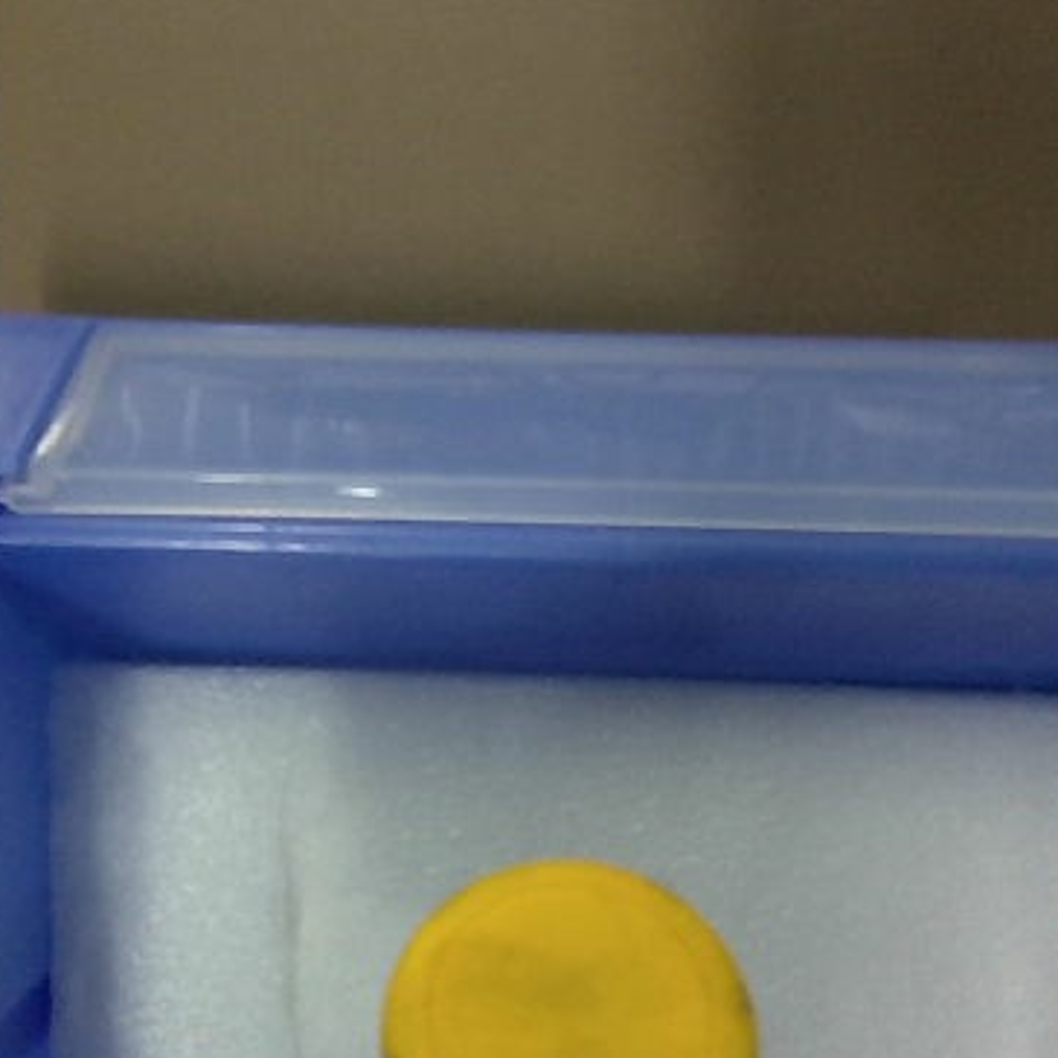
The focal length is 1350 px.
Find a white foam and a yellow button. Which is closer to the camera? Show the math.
White foam: pixel (914, 864), depth ≈ 21.6 cm
Yellow button: pixel (571, 1039), depth ≈ 14.0 cm
Comparison: 14.0 < 21.6
Closer to the camera: yellow button
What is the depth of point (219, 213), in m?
0.230
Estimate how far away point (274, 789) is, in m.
0.218
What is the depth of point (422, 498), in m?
0.169
